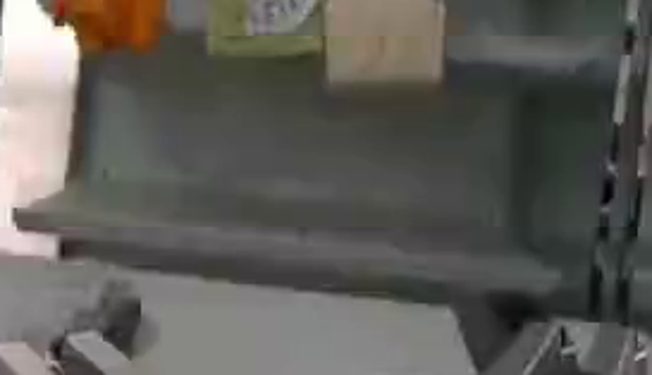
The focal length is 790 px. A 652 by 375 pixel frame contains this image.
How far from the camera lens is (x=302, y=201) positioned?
161.1 centimetres

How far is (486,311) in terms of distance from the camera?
5.455ft

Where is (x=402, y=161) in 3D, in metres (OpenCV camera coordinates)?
(0.155, -0.056, 1.650)

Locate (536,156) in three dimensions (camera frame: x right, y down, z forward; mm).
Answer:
(398, -61, 1533)

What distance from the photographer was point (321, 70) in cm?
125.5

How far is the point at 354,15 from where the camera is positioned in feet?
4.109

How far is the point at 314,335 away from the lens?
0.645 metres

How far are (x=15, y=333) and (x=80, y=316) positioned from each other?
2.38 inches

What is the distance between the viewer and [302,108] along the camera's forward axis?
163.4 centimetres

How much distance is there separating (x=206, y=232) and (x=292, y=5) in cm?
38.9

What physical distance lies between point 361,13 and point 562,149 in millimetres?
429

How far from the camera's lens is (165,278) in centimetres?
75.4

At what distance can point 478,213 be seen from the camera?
5.452 ft

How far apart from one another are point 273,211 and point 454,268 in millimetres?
370

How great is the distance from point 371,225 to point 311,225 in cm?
12.1

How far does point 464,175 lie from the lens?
1.655m

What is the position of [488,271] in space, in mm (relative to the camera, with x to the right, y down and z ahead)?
(258, 132, 1296)
